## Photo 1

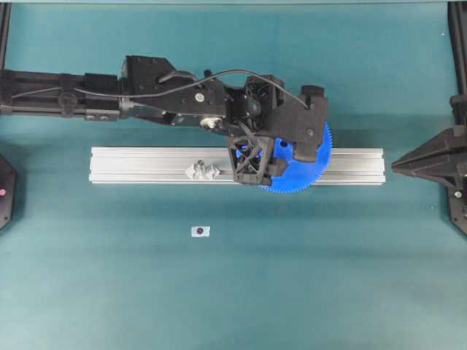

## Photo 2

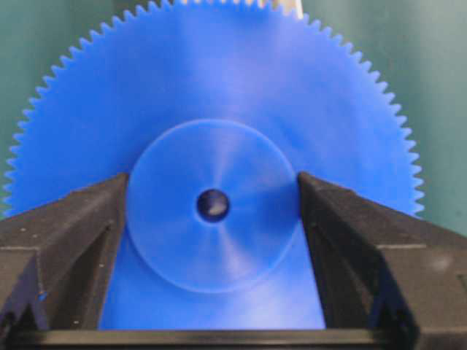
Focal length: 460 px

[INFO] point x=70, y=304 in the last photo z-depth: 12.0 cm
